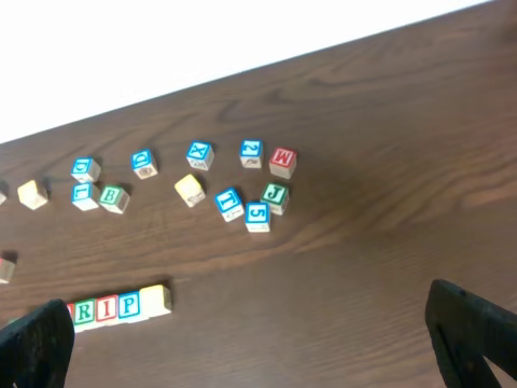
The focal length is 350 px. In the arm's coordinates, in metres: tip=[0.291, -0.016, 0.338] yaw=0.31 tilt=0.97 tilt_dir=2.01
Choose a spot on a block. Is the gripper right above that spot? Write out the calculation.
Block: pixel (190, 189)
Where the gripper would land: (295, 379)
Error right in the image ≈ -0.129 m
Error up in the image ≈ 0.238 m
Image right, in the arm's axes = (cos(yaw), sin(yaw)) = (cos(0.31), sin(0.31)) = (0.952, 0.305)
Image up, in the arm's axes = (-sin(yaw), cos(yaw)) = (-0.305, 0.952)
Move = error right × image right + error up × image up = -0.129 × (0.952, 0.305) + 0.238 × (-0.305, 0.952) = (-0.195, 0.187) m
Target = tip + move = (0.291, -0.016) + (-0.195, 0.187) = (0.096, 0.171) m
Distance to move = √((-0.195)² + 0.187²) = 0.270 m
Lined up (within 0.02 m)? 0.270 ≥ 0.02, so no
